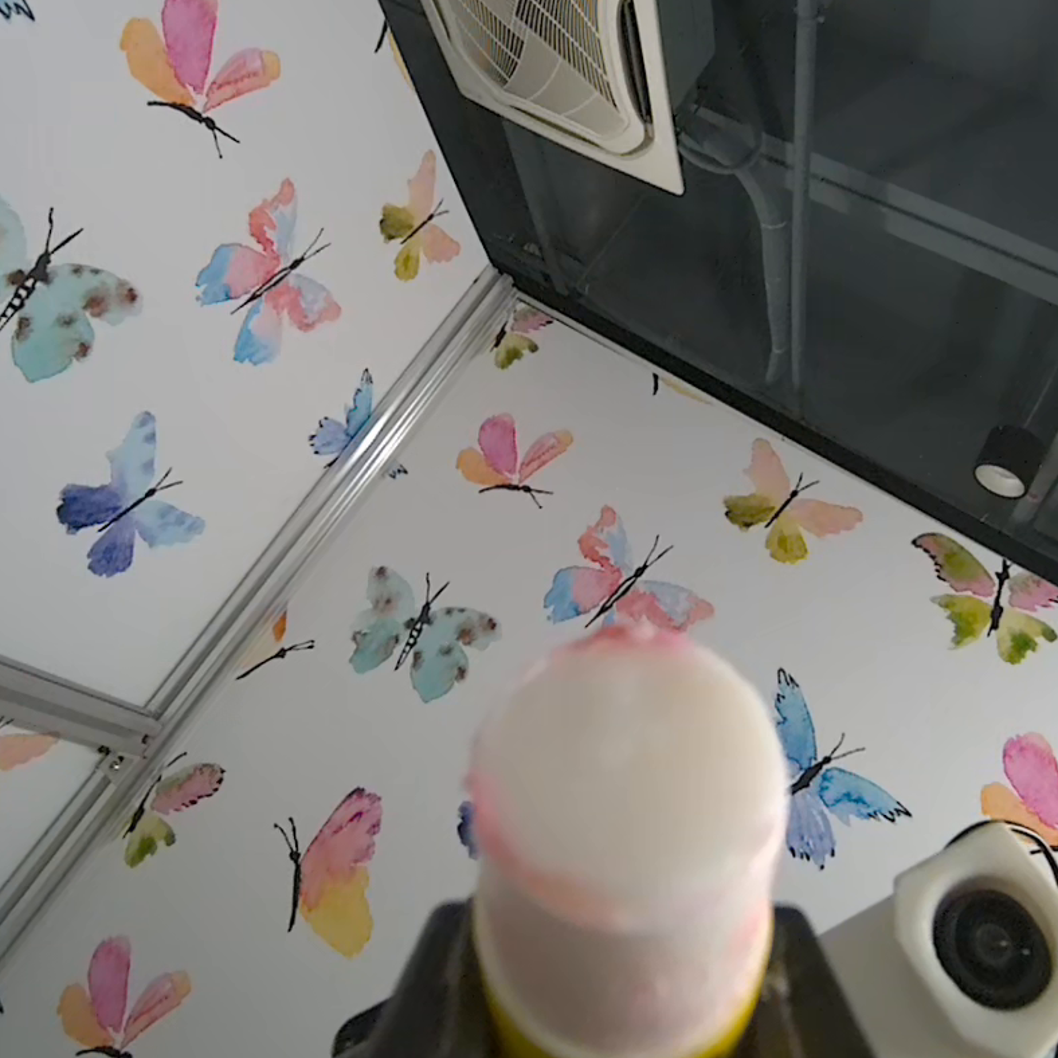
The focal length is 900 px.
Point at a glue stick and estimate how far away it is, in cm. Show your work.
Position in the image: (627, 764)
Edge pixels: (473, 926), (771, 918)
Span in the image = sqrt((771 - 473)^2 + (926 - 918)^2) = 298 px
Actual span: about 2.3 cm
Depth = focal length * actual span / span in the image = 900 * 2.3 / 298 = 6.9 cm
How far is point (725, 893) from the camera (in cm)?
6.3
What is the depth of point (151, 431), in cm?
70.1
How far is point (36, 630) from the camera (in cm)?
69.0
